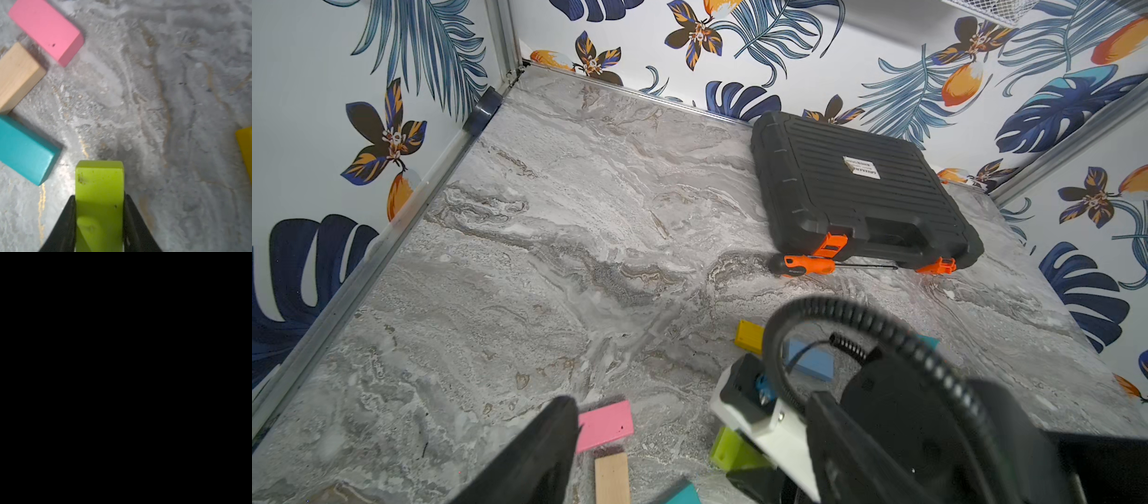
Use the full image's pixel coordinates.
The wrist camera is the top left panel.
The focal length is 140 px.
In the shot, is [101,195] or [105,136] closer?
[101,195]

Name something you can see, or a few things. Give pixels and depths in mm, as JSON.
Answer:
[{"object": "teal block", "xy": [21, 148], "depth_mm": 99}, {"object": "pink block", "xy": [46, 30], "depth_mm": 101}, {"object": "plain wood block", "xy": [8, 80], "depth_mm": 98}, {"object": "lime green block", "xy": [100, 181], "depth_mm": 76}]

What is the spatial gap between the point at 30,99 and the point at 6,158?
50mm

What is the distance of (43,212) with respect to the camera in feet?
0.37

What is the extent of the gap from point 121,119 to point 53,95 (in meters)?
0.06

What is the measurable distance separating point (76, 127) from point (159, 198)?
0.287 ft

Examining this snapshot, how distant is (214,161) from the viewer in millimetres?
128

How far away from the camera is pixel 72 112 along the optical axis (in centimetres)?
11.5

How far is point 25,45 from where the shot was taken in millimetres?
111

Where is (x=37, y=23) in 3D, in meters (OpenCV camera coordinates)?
(-0.071, -0.077, 0.101)

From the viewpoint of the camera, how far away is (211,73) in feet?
0.42

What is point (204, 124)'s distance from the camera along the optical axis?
12.8cm

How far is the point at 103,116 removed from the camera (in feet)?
0.39

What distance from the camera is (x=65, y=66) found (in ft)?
0.38

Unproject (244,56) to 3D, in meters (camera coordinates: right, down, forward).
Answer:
(0.094, -0.052, 0.133)

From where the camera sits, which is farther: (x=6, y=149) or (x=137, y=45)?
(x=137, y=45)

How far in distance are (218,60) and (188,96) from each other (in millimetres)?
37

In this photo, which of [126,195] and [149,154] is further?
[149,154]
